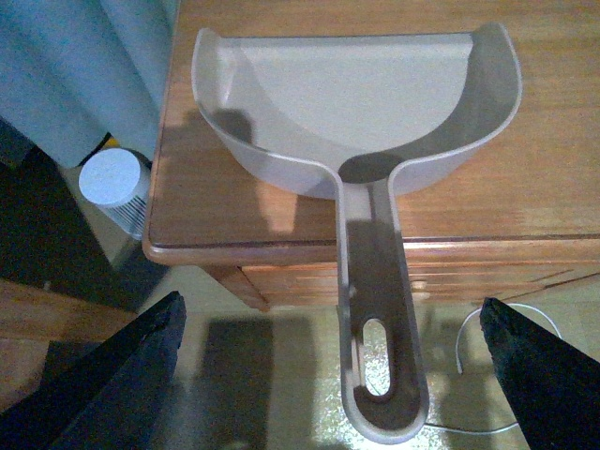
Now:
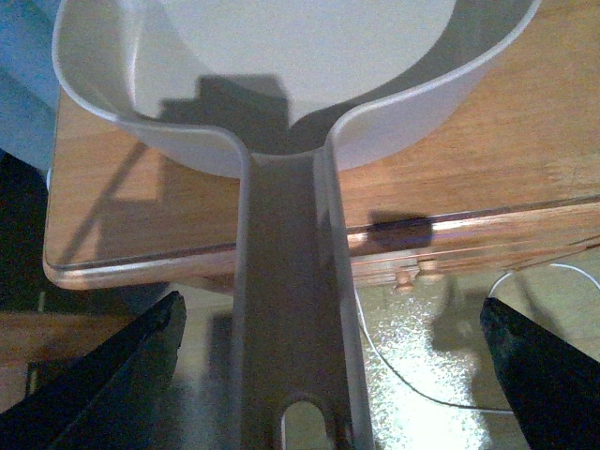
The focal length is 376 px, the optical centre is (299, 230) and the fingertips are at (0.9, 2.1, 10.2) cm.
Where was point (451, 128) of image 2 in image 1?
[453, 179]
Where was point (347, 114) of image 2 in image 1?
[401, 164]
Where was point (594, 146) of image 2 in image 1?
[547, 203]
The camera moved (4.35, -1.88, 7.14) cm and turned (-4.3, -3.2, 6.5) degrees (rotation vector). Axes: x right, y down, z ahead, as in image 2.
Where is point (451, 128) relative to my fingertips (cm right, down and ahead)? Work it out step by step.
Same point in image 1: (453, 179)
Lens distortion: small
With the camera's turn undone = (453, 179) rotated by (4.3, 3.2, -6.5) degrees = (472, 129)
Shift in x = 472 - 451 = 21 px
Pixels from centre = 472 - 299 = 173 px
Depth = (focal length * move right - pixels from centre * move ahead) / shift = (376 * 4.35 - 173 * 7.14) / 21 = (1635.6 - 1235.22) / 21 = 400.38 / 21 = 19.1 cm
Right of the camera = (x - centre x) * depth / focal length = (451 - 299) * 19.1 / 376 = 7.7 cm
Down from the camera = (y - centre y) * depth / focal length = (128 - 230) * 19.1 / 376 = -5.2 cm
Offset = (right, down, depth) - fingertips = (7.7, -5.2, 19.1) - (0.9, 2.1, 10.2) = (6.8, -7.3, 8.9) cm
Would the fingertips close on that exact spot? no
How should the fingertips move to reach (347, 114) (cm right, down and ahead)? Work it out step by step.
Same point in image 1: (401, 164)
Lens distortion: small
With the camera's turn undone = (401, 164) rotated by (4.3, 3.2, -6.5) degrees = (416, 120)
Shift in x = 416 - 347 = 69 px
Pixels from centre = 416 - 299 = 117 px
Depth = (focal length * move right - pixels from centre * move ahead) / shift = (376 * 4.35 - 117 * 7.14) / 69 = (1635.6 - 835.38) / 69 = 800.22 / 69 = 11.6 cm
Right of the camera = (x - centre x) * depth / focal length = (347 - 299) * 11.6 / 376 = 1.5 cm
Down from the camera = (y - centre y) * depth / focal length = (114 - 230) * 11.6 / 376 = -3.6 cm
Offset = (right, down, depth) - fingertips = (1.5, -3.6, 11.6) - (0.9, 2.1, 10.2) = (0.6, -5.7, 1.4) cm
Would the fingertips close on that exact spot? no
